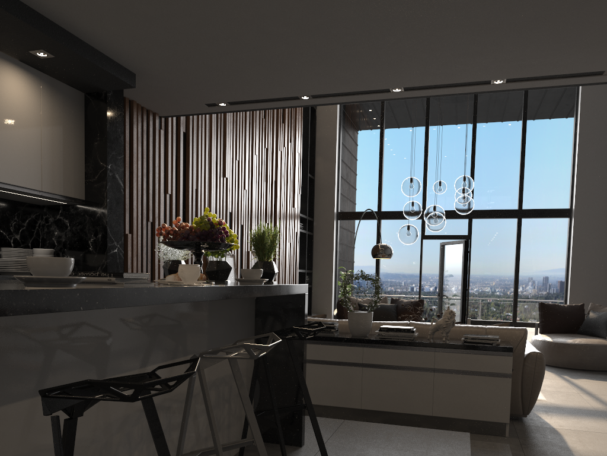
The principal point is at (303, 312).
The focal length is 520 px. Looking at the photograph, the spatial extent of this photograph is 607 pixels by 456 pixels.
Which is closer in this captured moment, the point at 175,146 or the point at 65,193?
the point at 65,193

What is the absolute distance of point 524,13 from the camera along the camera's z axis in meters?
2.82

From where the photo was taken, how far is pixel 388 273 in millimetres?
10295

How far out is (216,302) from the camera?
248cm

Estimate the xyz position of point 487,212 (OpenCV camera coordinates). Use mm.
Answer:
(3402, -1852, 9591)

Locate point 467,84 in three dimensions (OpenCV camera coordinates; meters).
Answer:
(1.23, -1.70, 3.88)

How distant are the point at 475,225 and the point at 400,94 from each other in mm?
6198

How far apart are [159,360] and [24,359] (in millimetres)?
662

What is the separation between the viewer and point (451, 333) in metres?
4.46

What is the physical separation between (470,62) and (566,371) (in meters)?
4.97

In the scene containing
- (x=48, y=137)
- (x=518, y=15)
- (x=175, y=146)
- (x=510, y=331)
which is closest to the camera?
(x=518, y=15)

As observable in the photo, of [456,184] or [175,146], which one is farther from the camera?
[456,184]

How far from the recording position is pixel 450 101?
32.1ft

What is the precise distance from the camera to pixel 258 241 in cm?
269

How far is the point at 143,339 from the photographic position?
191 centimetres

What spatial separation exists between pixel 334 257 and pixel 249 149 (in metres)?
4.00

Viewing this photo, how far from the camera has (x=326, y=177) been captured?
10275 millimetres

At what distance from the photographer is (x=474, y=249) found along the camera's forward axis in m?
9.80

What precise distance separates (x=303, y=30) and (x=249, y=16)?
341 millimetres

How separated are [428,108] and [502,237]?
2.80 meters

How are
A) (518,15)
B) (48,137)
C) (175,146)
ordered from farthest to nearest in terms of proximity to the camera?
(175,146) > (48,137) > (518,15)

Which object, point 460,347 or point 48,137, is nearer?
point 48,137

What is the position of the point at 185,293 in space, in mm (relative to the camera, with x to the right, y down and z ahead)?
(-367, -59, 1610)
